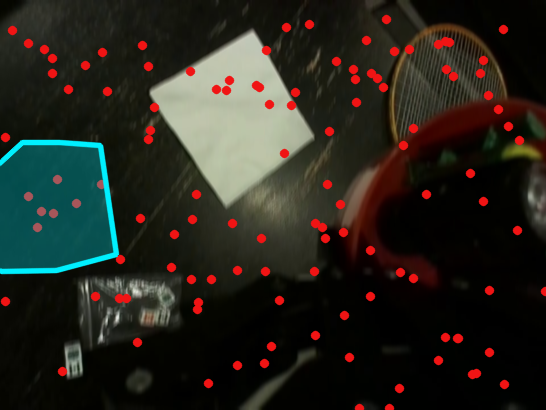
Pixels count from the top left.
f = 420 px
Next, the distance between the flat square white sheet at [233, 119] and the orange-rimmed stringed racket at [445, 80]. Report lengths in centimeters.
37.1 cm or so.

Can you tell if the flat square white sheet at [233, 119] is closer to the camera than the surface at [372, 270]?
Nope.

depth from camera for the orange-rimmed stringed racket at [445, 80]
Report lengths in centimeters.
I'd say 67.8 cm.

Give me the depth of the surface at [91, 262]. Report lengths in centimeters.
46.7 cm.

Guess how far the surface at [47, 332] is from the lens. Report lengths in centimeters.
Its depth is about 44.9 cm.

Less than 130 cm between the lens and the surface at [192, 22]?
Yep.

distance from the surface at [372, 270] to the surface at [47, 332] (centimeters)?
About 43.5 cm apart.

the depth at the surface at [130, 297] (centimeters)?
Maybe 48.3 cm.

